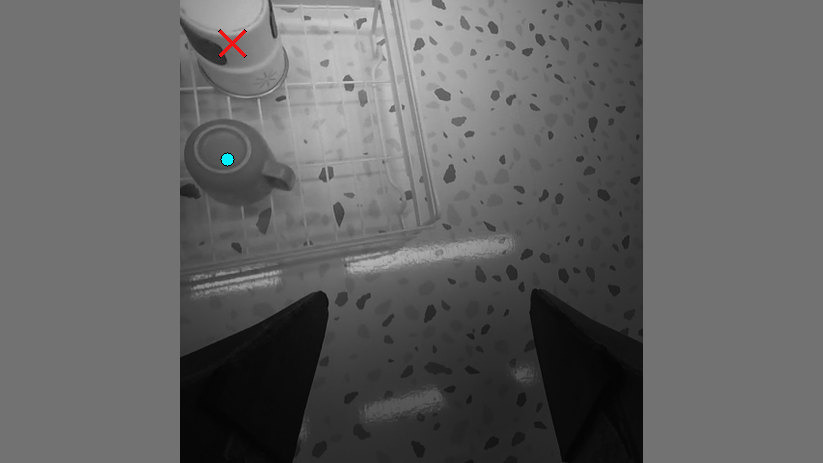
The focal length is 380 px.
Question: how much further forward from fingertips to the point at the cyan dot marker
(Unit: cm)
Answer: I'd say 15.7 centimetres.

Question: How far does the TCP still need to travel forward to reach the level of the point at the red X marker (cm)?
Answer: 21.8 centimetres or so.

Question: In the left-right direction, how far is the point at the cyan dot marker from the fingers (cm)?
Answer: Best guess: 16.4 centimetres left.

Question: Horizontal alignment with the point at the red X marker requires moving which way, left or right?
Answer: left

